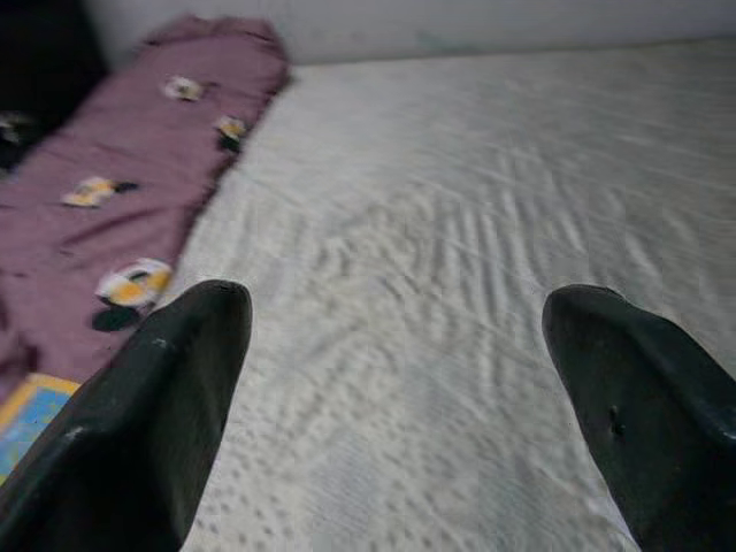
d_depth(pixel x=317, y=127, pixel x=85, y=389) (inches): 37.4
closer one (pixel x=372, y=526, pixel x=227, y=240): pixel x=372, y=526
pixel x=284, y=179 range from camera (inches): 33.4
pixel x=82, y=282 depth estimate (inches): 24.9
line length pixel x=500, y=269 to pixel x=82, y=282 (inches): 22.1
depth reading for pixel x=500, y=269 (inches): 23.9
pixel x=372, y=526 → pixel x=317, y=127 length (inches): 32.8
